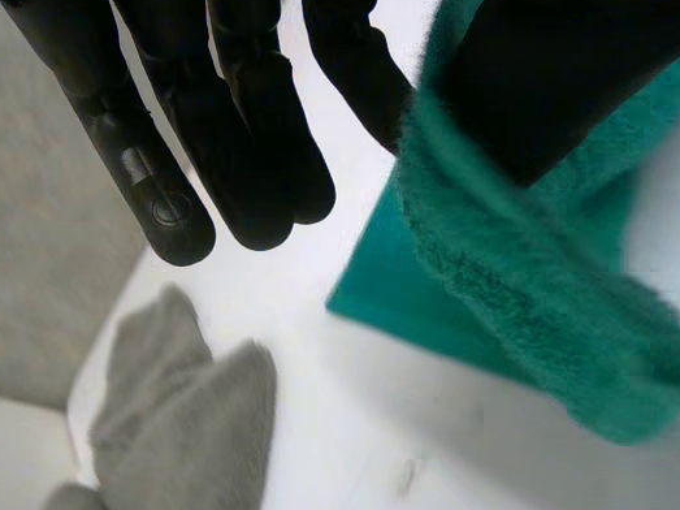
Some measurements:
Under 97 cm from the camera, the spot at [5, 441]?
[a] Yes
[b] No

a

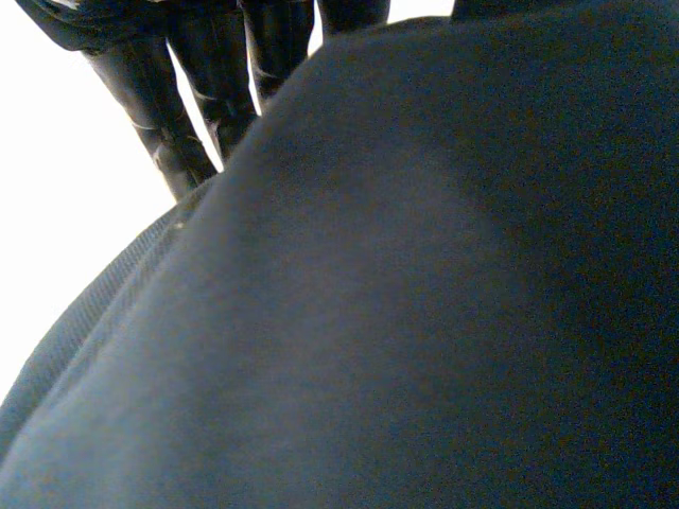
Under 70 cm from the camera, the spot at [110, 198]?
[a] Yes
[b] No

a

